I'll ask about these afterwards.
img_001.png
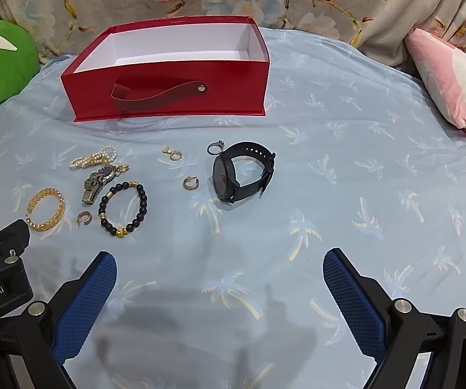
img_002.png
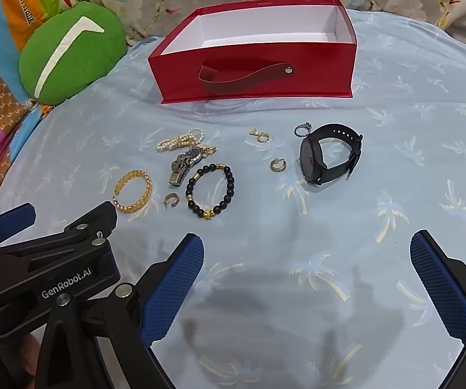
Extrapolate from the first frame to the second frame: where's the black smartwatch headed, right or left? right
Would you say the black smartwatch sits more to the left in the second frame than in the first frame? no
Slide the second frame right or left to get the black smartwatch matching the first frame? left
